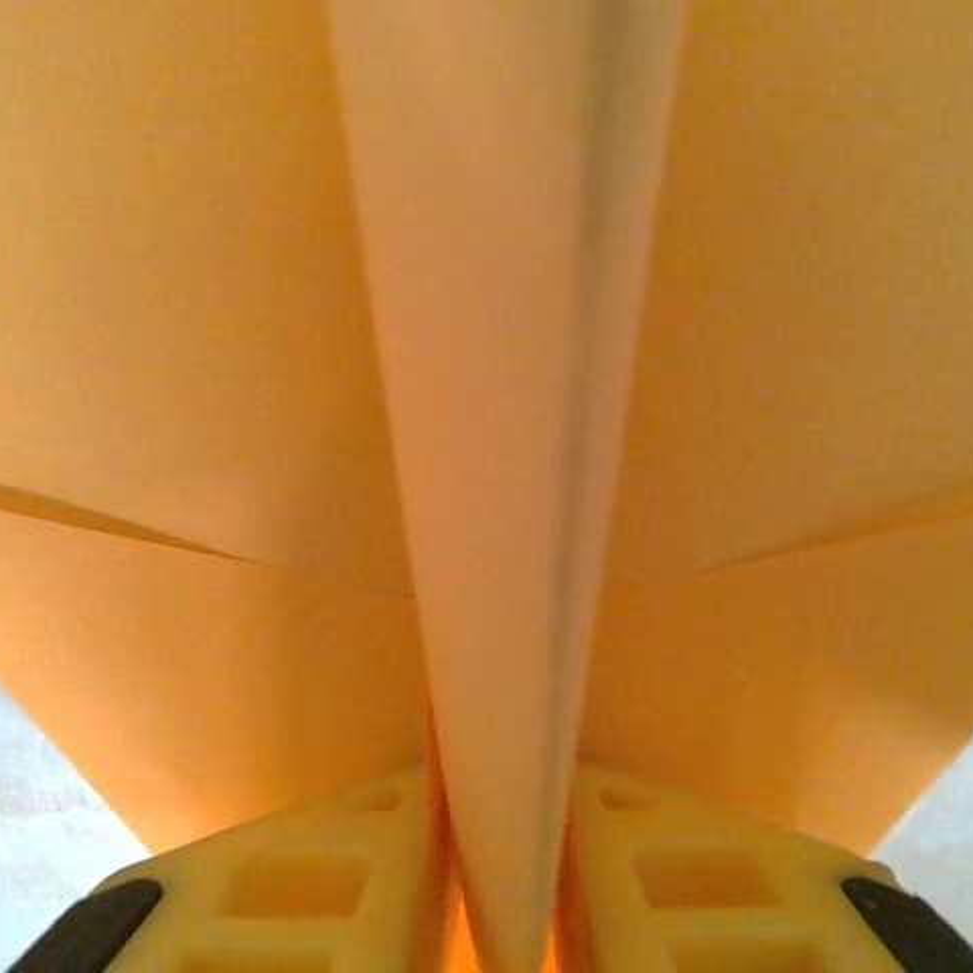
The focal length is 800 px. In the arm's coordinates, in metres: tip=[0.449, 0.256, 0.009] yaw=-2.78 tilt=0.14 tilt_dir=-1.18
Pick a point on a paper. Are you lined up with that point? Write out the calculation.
Paper: pixel (499, 406)
Spot straight below the gripper: (504, 796)
Error right in the picture ≈ -0.001 m
Error up in the picture ≈ 0.048 m
Picture right, in the arm's axes = (cos(yaw), sin(yaw)) = (cos(-2.78), sin(-2.78)) = (-0.935, -0.354)
Picture up, in the arm's axes = (-sin(yaw), cos(yaw)) = (0.354, -0.935)
Move = error right × picture right + error up × picture up = -0.001 × (-0.935, -0.354) + 0.048 × (0.354, -0.935) = (0.018, -0.045) m
Target = tip + move = (0.449, 0.256) + (0.018, -0.045) = (0.467, 0.211) m
Length of the move = √(0.018² + (-0.045)²) = 0.048 m
Lined up (within 0.02 m)? 0.048 ≥ 0.02, so no
